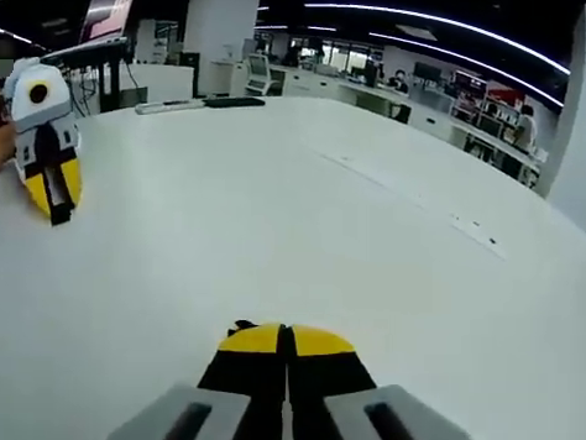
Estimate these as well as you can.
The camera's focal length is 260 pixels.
Prompt: The keyboard at (x=202, y=104) nearer to the lens than the spot at pixel (x=449, y=19)? Return a boolean.
Response: true

Prompt: The spot at pixel (x=430, y=72) nearer to the lens than the spot at pixel (x=216, y=305)? Return a boolean.
Response: false

Prompt: The spot at pixel (x=375, y=221) nearer to the lens than the spot at pixel (x=461, y=276)? Return a boolean.
Response: false

Prompt: The spot at pixel (x=163, y=389) nearer to the lens than the spot at pixel (x=349, y=6)? Return a boolean.
Response: true

Prompt: Compute the norm of the vector from the keyboard at (x=202, y=104) to the spot at pixel (x=375, y=221). (in mm)
Response: Looks like 476 millimetres.

